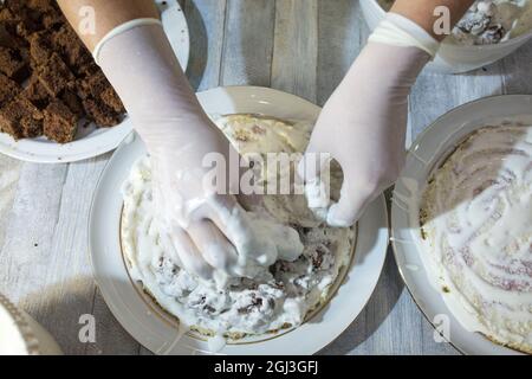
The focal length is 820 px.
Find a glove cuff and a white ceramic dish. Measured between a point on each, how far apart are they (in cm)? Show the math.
Glove cuff: at (404, 34), depth ~ 73.8 cm
White ceramic dish: at (162, 326), depth ~ 83.3 cm
Gap in the image plane ~ 36.0 cm
Depth gap = 83.3 - 73.8 = 9.5 cm
Total distance = sqrt(gap in the image plane**2 + depth gap**2) = sqrt(36.0**2 + 9.5**2) = 37.2 cm
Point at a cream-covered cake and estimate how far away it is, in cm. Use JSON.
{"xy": [240, 293], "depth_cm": 80.1}
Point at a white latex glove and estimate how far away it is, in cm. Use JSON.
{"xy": [182, 158], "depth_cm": 76.1}
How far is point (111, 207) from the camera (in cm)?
87.8
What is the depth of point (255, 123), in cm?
86.7
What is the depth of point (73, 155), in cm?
90.9
